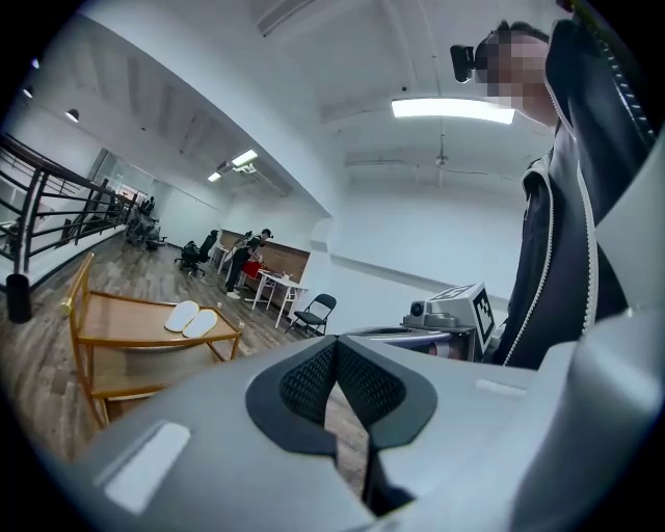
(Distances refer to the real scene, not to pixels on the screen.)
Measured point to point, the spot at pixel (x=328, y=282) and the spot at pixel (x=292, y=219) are 190 cm apart.
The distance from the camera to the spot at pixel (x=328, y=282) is 281 cm.
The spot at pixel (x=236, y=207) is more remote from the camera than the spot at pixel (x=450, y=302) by 517 cm.
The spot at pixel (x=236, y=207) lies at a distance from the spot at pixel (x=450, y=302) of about 681 cm.
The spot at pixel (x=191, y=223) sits 447 cm from the camera.
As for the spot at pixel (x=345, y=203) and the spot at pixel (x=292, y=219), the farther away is the spot at pixel (x=292, y=219).
